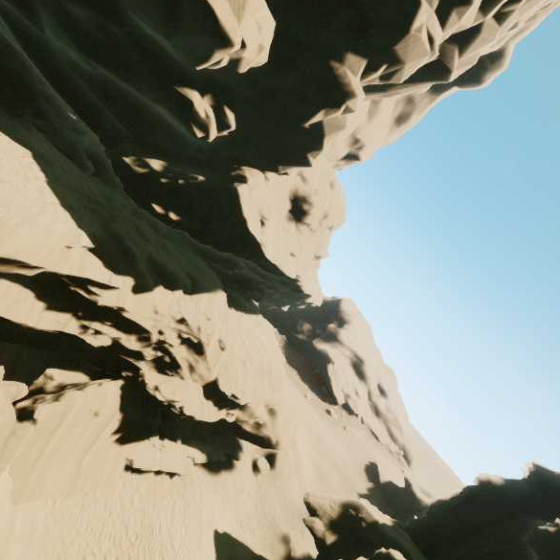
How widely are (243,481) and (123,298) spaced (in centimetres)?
1877

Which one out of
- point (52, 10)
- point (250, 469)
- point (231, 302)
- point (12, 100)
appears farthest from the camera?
point (231, 302)

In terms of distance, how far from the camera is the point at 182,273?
19.3 metres

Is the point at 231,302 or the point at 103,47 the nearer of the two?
the point at 103,47

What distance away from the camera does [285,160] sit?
745 inches

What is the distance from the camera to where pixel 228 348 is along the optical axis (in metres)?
19.6

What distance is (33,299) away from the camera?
12192 mm

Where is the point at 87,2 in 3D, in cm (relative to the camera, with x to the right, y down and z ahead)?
(-653, -943, 1070)

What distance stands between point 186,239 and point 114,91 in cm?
1211

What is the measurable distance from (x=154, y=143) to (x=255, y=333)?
56.1ft

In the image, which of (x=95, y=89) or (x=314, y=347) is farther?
(x=314, y=347)

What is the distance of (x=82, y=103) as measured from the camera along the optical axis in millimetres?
16869

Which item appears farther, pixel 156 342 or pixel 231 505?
pixel 231 505

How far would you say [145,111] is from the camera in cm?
1577

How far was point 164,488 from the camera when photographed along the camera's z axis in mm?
17121

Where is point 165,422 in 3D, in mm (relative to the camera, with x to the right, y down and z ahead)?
(-7347, 9170, 19813)

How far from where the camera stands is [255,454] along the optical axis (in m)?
28.3

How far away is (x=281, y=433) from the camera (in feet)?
77.1

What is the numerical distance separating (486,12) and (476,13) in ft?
2.12

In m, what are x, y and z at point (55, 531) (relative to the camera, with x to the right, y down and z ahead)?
(-8.70, 9.77, 12.06)

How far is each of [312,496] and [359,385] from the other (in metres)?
48.5

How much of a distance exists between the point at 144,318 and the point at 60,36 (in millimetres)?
12559

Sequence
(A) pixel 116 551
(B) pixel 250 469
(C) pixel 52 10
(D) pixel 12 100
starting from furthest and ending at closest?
(B) pixel 250 469 → (D) pixel 12 100 → (A) pixel 116 551 → (C) pixel 52 10
